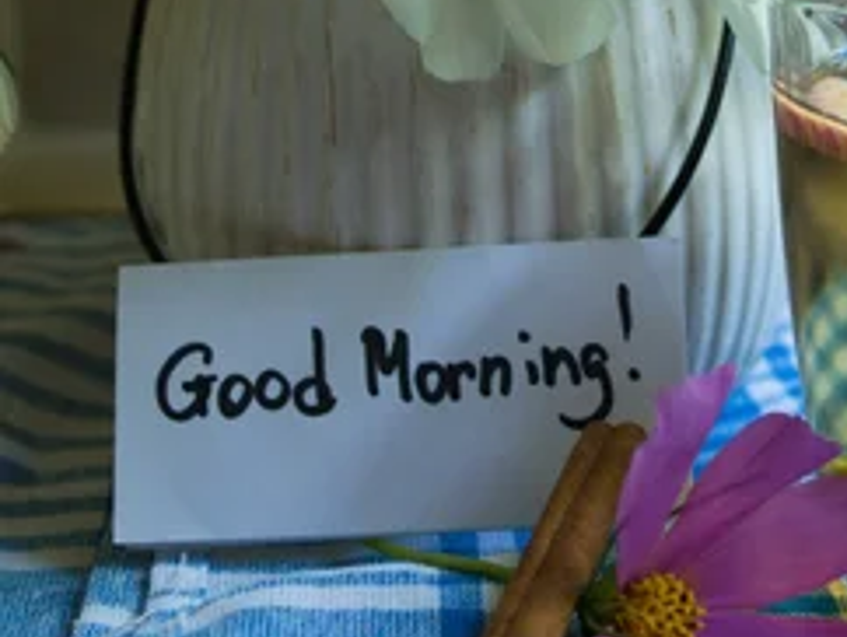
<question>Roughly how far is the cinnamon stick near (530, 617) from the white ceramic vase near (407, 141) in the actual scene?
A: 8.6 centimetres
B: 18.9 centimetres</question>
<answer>A</answer>
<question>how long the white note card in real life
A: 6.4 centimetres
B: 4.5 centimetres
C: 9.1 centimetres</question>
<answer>C</answer>
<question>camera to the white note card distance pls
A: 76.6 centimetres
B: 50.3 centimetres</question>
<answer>B</answer>
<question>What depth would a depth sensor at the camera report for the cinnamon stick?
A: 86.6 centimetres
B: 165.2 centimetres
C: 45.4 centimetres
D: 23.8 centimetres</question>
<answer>C</answer>
